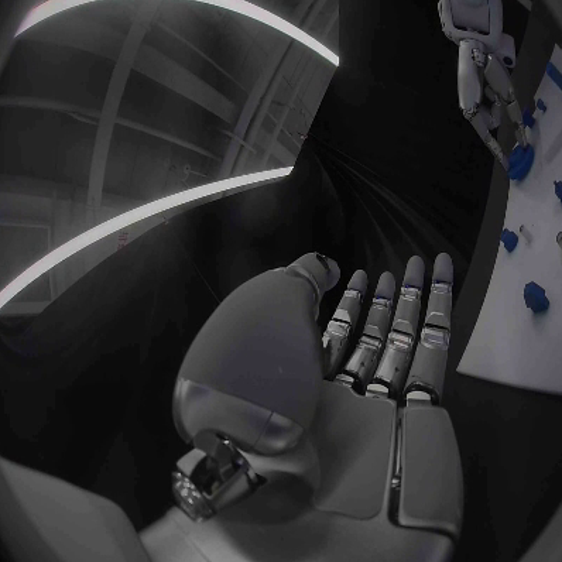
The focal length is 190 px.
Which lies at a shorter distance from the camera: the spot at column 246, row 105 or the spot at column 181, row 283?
The spot at column 181, row 283

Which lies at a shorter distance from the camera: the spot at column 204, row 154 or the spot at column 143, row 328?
The spot at column 143, row 328

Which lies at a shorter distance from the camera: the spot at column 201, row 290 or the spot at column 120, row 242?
The spot at column 201, row 290

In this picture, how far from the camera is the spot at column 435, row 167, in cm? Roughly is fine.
95 cm

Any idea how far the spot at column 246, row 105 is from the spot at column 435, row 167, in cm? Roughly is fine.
226 cm

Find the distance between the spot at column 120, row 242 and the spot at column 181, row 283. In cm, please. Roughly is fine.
157 cm

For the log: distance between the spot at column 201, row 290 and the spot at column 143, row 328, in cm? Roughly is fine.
24 cm

